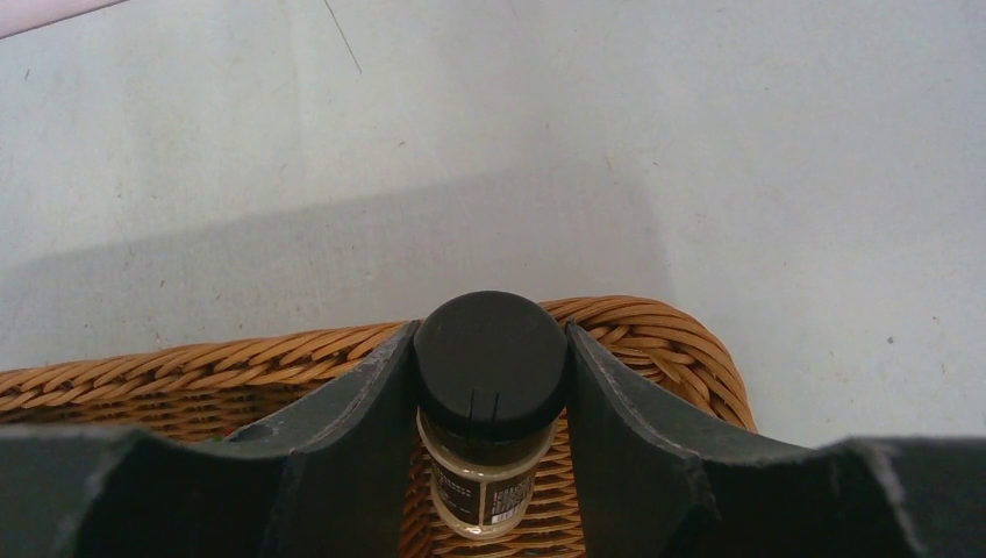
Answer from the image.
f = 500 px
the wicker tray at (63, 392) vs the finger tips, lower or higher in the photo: lower
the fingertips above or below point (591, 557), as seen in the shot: above
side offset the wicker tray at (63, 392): 17.3 cm left
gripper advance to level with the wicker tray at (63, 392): 1.0 cm
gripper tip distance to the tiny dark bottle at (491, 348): 2.8 cm
